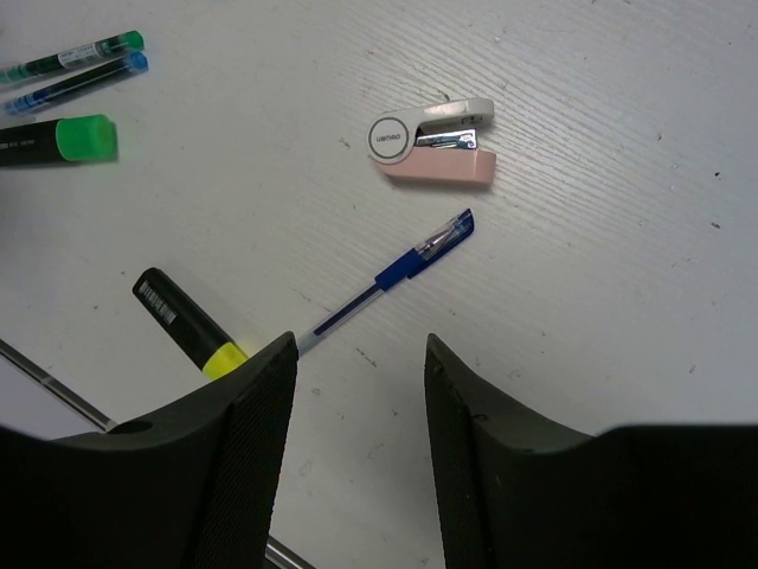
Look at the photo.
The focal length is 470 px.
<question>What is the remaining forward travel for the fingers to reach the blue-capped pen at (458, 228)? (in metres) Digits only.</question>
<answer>0.104</answer>
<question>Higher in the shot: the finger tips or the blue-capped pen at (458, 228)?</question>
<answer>the blue-capped pen at (458, 228)</answer>
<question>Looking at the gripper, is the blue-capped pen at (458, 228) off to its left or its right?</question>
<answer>right</answer>
